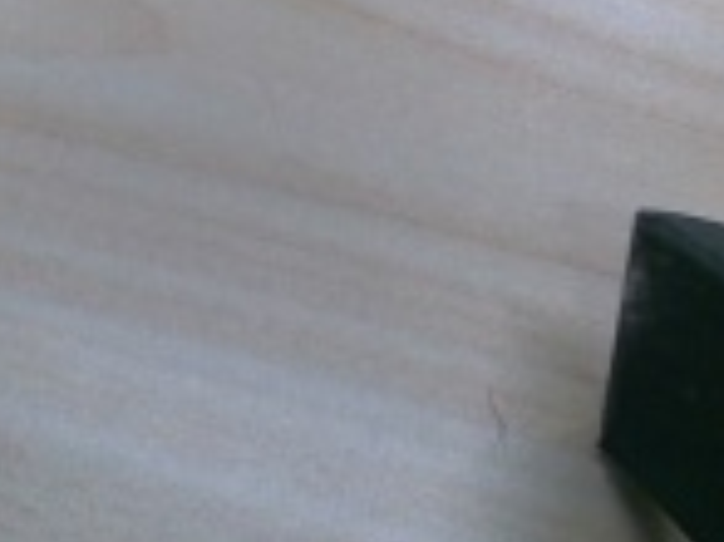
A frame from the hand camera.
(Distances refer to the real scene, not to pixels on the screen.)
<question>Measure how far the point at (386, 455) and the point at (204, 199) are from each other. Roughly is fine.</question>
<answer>0.04 m</answer>
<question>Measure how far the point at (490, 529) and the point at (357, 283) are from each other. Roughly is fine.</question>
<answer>0.03 m</answer>
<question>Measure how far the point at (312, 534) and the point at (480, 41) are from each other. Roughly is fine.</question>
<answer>0.07 m</answer>
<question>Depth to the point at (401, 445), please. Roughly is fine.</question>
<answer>0.12 m</answer>
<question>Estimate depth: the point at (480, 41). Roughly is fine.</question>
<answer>0.15 m</answer>
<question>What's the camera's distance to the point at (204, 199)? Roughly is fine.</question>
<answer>0.13 m</answer>
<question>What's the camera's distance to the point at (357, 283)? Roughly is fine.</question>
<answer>0.13 m</answer>
